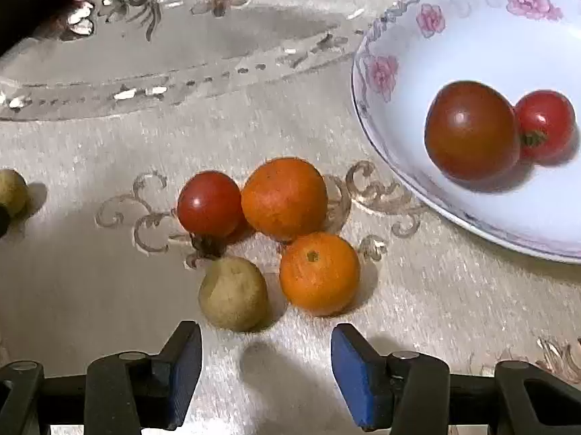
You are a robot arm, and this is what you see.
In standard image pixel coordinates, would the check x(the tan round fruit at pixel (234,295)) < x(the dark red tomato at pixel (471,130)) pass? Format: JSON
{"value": "yes"}
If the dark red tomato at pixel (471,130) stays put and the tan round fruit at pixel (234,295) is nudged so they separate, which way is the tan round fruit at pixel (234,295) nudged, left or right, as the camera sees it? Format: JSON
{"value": "left"}
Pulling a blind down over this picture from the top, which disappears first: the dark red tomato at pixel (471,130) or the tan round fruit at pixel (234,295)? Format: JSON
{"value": "the dark red tomato"}
